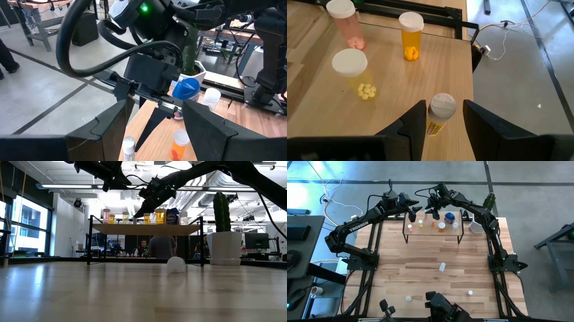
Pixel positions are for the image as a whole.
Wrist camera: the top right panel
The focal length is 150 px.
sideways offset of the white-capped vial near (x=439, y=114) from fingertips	Left 6 mm.
